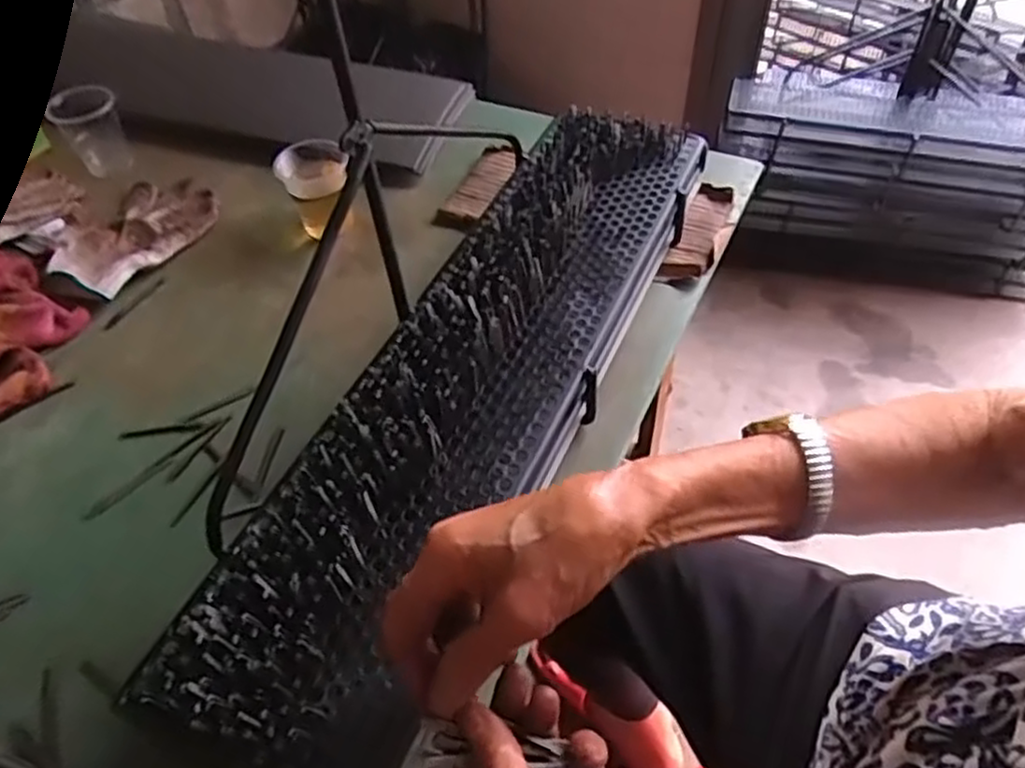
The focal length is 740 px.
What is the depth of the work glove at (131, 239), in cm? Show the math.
Opposite edges: (74, 280), (208, 188)
Physical size ≈ 15.8 cm
Size in the image = √((208 - 74)² + (280 - 188)²) = 163 px
Distance from the camera = focal length × physical size / size in the image = 740 × 15.8 / 163 = 71.7 cm
